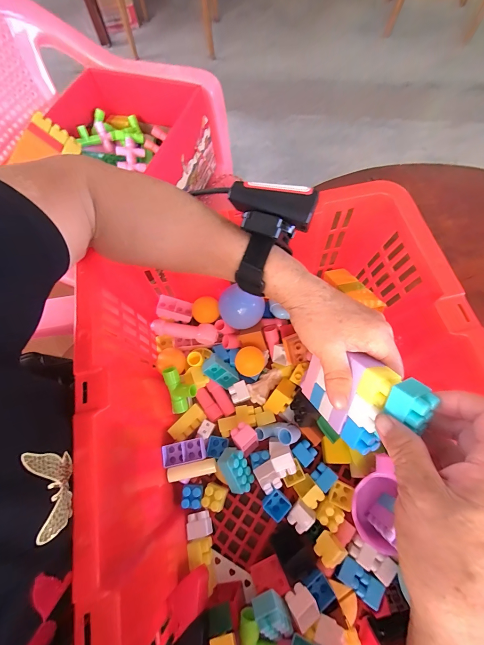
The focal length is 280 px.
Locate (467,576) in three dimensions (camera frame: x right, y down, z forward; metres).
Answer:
(0.102, 0.115, 0.126)

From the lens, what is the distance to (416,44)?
1.415 m

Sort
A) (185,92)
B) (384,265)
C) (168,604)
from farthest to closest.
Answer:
1. (185,92)
2. (384,265)
3. (168,604)

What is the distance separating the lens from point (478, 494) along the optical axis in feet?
0.458

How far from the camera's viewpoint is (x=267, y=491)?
314mm

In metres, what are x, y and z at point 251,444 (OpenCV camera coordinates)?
(0.012, 0.147, 0.336)

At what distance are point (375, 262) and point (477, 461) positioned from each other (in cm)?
24.2

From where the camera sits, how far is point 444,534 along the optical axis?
0.137 metres

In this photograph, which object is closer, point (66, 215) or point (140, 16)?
point (66, 215)

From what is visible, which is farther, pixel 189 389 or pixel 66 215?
pixel 189 389

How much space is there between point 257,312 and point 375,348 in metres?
0.160

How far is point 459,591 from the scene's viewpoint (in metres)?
0.125

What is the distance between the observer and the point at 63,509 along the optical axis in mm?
185

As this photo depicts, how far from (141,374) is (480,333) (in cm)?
34.0

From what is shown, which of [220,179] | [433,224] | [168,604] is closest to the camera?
[168,604]

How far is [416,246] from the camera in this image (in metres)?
0.286

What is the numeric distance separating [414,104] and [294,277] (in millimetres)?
1691

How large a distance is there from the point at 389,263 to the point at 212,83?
544 mm

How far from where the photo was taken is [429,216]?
0.478 metres

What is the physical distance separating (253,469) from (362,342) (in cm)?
20.4

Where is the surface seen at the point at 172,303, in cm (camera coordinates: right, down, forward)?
(-9.7, -2.6, 38.8)

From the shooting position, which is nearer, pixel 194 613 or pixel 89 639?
pixel 89 639

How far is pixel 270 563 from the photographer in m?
0.294
